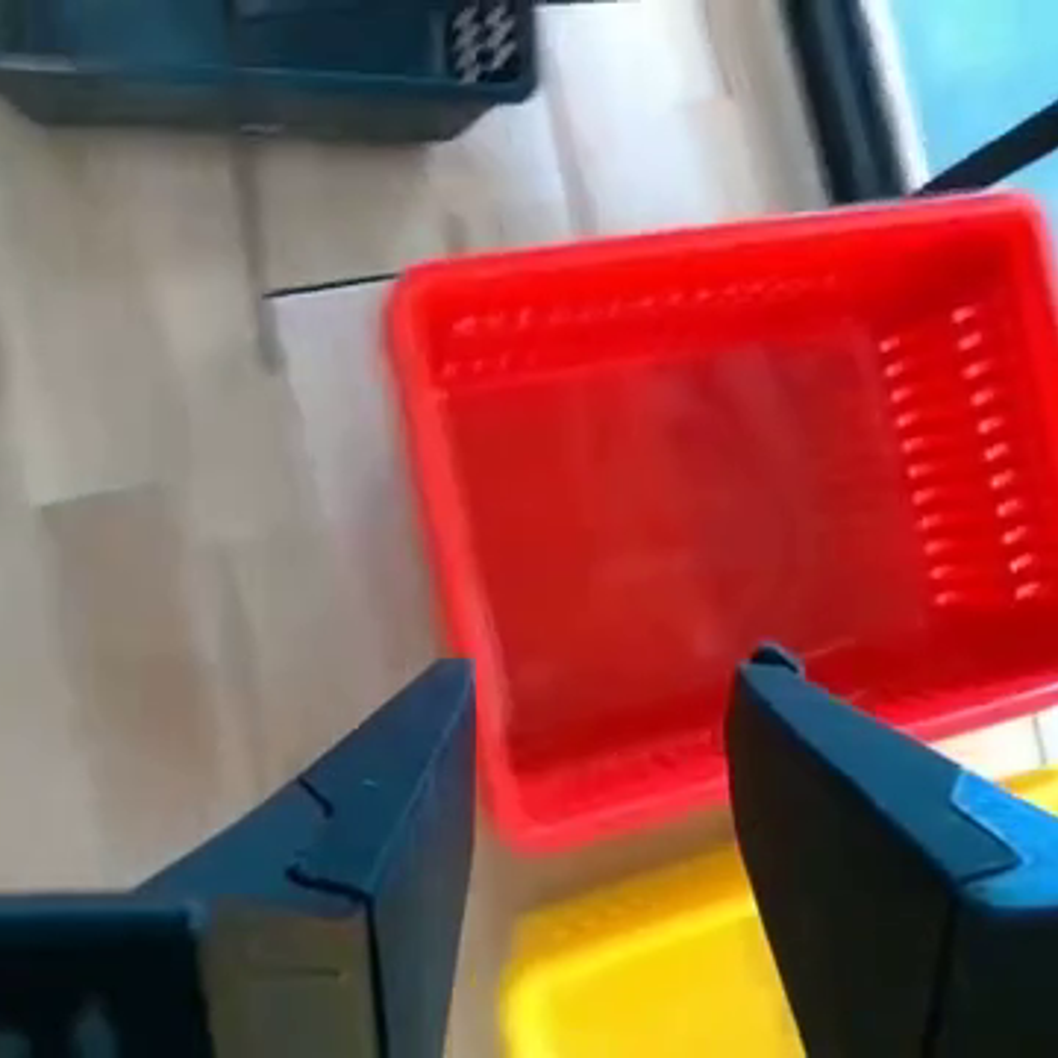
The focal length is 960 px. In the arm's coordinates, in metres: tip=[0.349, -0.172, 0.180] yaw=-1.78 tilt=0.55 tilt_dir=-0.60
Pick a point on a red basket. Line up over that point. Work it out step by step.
Red basket: at (765, 501)
Spot straight below the gripper: (408, 678)
Gap right in the image ≈ 0.104 m
Gap up in the image ≈ 0.055 m
Image right, in the arm's axes = (cos(yaw), sin(yaw)) = (cos(-1.78), sin(-1.78)) = (-0.208, -0.978)
Image up, in the arm's axes = (-sin(yaw), cos(yaw)) = (0.978, -0.208)
Move = gap right × image right + gap up × image up = 0.104 × (-0.208, -0.978) + 0.055 × (0.978, -0.208) = (0.032, -0.113) m
New position = tip + move = (0.349, -0.172) + (0.032, -0.113) = (0.381, -0.285) m
Distance to move = √(0.032² + (-0.113)²) = 0.117 m
Already lined up (within 0.02 m)? 0.117 ≥ 0.02, so no
